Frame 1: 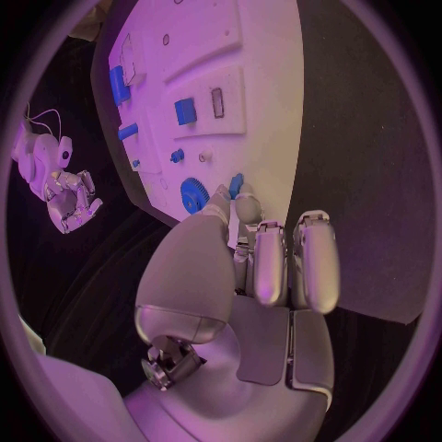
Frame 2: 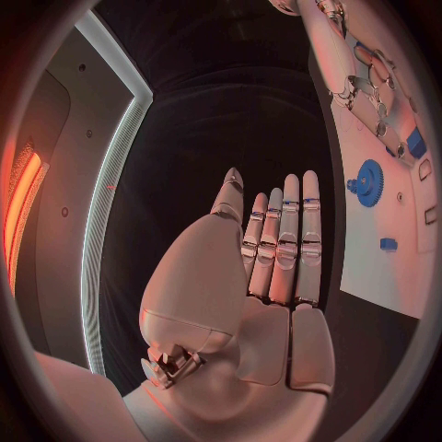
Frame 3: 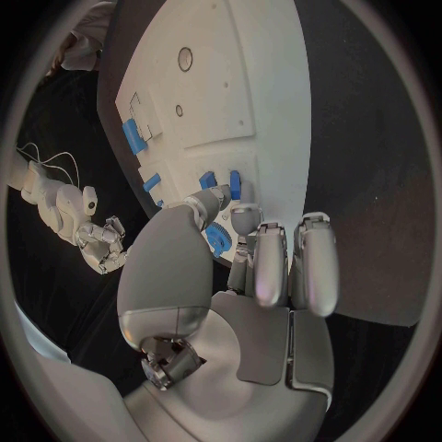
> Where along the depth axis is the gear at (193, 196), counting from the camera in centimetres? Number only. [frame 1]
18.9
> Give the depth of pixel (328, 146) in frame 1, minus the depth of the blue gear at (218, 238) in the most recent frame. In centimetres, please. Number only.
-15.6
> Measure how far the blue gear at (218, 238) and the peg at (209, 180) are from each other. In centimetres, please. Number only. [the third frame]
10.8
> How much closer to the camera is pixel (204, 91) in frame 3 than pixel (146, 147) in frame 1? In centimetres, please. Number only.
9.6
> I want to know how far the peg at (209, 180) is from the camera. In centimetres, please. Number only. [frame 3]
15.2
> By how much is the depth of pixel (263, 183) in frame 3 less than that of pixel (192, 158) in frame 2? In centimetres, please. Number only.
51.5
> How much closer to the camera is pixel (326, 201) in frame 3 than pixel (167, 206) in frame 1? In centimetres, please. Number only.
20.1
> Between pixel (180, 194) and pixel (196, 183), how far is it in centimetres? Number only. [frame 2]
9.6
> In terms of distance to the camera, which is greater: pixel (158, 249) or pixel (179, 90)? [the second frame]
pixel (179, 90)
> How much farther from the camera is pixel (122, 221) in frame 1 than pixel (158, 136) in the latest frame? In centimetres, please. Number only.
62.4
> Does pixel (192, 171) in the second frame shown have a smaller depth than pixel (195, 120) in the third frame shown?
Nope
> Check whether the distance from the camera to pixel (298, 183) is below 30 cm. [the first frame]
Yep
